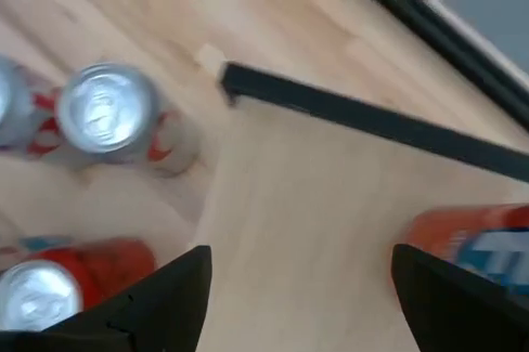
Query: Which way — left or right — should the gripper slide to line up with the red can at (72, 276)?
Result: Left
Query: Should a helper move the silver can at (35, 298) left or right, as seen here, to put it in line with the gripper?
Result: Right
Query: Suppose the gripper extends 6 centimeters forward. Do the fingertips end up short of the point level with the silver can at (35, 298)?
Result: Yes
